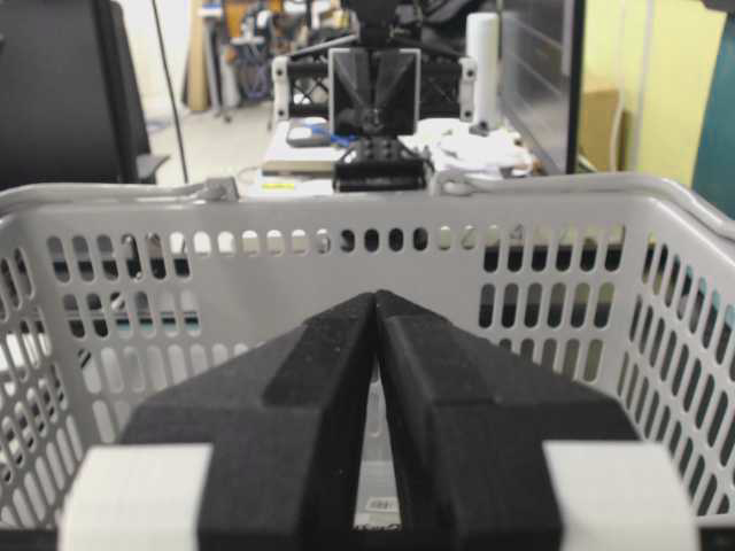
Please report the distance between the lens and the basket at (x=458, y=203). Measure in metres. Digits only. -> 0.400
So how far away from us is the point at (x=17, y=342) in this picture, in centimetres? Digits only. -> 38.8
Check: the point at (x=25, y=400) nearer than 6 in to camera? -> No.
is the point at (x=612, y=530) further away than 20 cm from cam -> No.
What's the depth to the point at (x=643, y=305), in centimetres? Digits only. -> 40.6
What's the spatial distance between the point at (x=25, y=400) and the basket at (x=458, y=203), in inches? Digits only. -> 9.7
